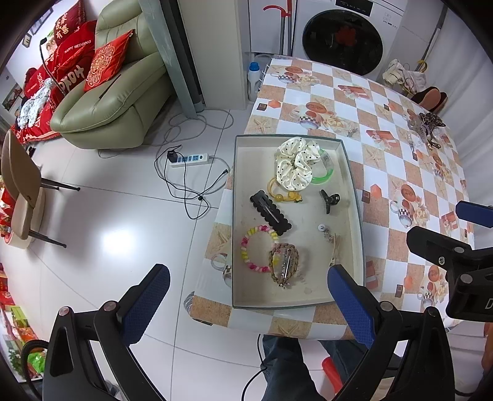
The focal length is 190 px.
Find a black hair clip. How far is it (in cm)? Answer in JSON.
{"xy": [261, 201], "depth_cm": 31.2}
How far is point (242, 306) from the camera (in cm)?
24.8
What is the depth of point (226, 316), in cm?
27.0
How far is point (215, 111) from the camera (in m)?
1.125
